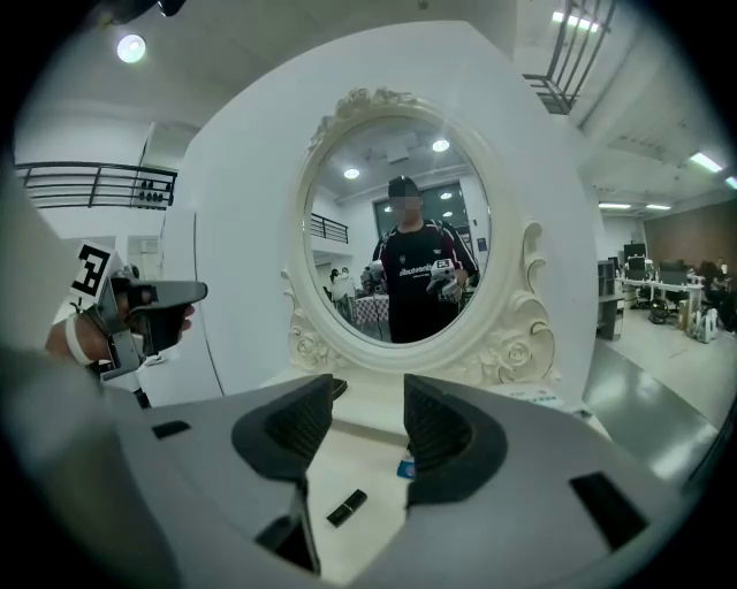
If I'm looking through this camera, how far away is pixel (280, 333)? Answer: The distance between the lens and pixel (280, 333) is 0.576 meters.
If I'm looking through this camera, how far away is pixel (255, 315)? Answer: The distance between the lens and pixel (255, 315) is 0.641 meters.
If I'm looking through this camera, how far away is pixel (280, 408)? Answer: The distance between the lens and pixel (280, 408) is 0.062 meters.
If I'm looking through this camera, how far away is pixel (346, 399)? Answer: The distance between the lens and pixel (346, 399) is 0.361 meters.
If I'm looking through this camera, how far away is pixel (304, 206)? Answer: The distance between the lens and pixel (304, 206) is 0.447 meters.
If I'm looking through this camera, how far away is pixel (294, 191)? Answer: The distance between the lens and pixel (294, 191) is 0.428 meters.
